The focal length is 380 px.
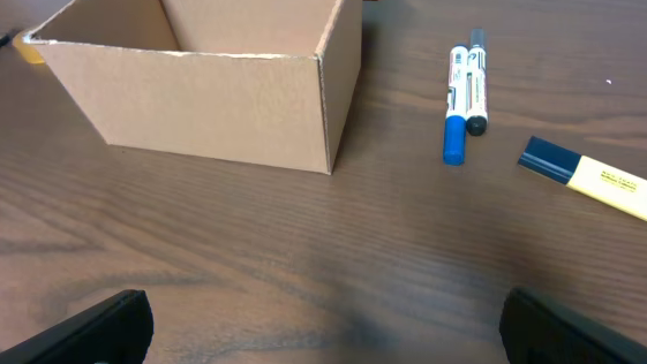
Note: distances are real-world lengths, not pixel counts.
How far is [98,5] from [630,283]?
400 mm

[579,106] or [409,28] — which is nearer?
[579,106]

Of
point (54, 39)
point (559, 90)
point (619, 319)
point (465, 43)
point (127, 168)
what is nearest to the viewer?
point (619, 319)

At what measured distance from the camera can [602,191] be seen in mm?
236

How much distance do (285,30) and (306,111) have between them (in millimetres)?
150

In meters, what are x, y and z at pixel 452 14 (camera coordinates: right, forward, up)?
(0.139, 0.400, 0.181)

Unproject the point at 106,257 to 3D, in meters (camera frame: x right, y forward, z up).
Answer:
(-0.142, 0.242, -0.049)

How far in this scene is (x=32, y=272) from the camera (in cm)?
23.9

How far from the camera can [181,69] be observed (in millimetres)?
225

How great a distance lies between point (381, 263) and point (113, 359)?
6.54 inches

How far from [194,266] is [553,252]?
21.9 cm

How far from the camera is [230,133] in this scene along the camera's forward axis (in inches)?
10.36

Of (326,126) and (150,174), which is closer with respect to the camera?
(326,126)

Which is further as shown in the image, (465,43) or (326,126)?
(465,43)

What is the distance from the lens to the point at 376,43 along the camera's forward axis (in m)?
0.374

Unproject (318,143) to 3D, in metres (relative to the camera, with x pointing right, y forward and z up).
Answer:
(-0.003, 0.251, 0.026)

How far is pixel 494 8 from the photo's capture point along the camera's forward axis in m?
0.401

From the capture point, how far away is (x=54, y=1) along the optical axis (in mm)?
488

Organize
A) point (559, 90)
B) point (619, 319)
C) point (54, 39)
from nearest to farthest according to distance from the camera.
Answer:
point (619, 319) → point (54, 39) → point (559, 90)

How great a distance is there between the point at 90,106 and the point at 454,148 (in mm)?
270

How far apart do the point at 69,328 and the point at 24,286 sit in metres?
0.220

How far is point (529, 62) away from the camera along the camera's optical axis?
0.339m

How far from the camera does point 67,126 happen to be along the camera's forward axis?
1.075 ft
